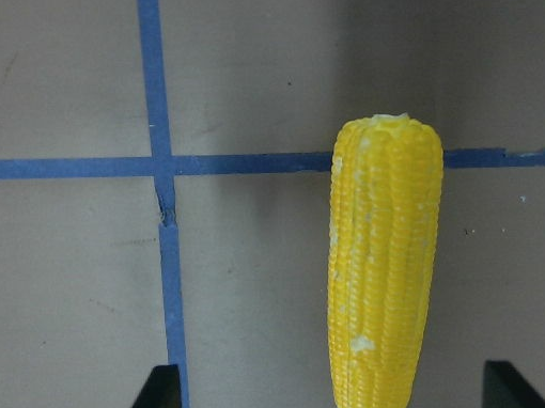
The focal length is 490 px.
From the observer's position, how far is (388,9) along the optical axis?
21.6cm

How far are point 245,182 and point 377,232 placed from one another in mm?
76

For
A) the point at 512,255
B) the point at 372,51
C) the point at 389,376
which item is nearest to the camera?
the point at 389,376

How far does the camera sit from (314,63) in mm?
222

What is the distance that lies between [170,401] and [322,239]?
0.123 m

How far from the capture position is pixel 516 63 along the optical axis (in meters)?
0.220

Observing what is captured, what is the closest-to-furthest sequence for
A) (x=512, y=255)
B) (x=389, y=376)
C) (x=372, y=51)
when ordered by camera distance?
(x=389, y=376), (x=372, y=51), (x=512, y=255)

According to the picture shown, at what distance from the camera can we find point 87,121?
0.753ft

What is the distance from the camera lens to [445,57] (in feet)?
0.722

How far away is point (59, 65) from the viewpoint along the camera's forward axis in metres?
0.224

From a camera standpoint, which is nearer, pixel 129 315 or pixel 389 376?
pixel 389 376

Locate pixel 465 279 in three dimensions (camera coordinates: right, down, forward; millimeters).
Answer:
(97, 38, 245)

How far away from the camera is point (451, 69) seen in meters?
0.221

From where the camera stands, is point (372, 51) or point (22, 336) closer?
point (372, 51)

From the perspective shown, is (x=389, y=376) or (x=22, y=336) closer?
(x=389, y=376)

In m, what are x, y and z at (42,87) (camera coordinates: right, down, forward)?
(-0.104, -0.053, 0.226)

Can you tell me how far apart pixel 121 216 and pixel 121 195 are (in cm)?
1.0

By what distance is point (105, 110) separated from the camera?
0.749ft

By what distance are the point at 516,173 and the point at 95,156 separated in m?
0.199

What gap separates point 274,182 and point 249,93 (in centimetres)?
4.3

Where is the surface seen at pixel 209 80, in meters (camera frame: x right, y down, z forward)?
(-0.028, -0.056, 0.225)

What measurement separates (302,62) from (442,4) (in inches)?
2.63

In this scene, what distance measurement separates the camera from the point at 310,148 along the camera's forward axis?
0.231 metres
